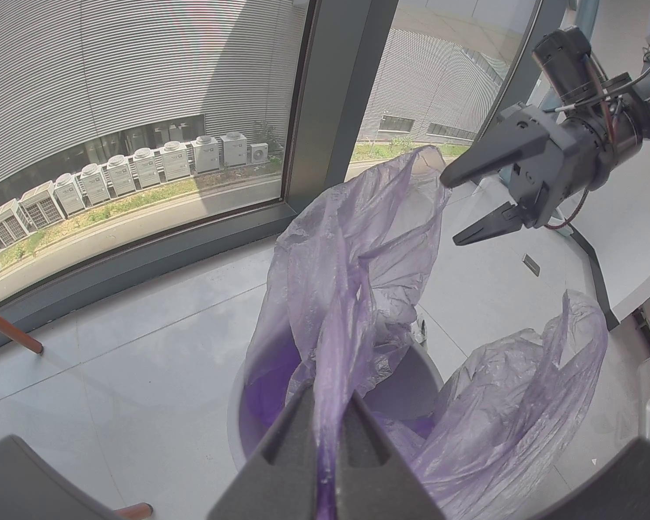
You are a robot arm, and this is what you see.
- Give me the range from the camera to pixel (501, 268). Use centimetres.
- It's about 82.0 cm away.
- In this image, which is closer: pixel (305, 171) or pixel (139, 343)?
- That would be pixel (139, 343).
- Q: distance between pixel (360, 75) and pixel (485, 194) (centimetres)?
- Best guess: 147.6 cm.
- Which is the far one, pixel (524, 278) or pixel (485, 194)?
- That's pixel (485, 194).
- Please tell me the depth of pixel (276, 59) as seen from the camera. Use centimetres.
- Looks like 37.8 cm.
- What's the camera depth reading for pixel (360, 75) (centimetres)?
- Its depth is about 34.6 cm.
